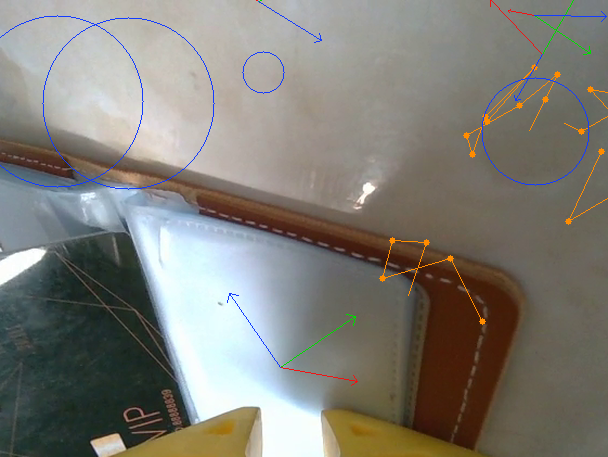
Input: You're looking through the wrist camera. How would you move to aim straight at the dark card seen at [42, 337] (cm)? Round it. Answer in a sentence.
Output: To point right at the dark card seen at [42, 337], I need to shift 6 cm left and 1 cm up.
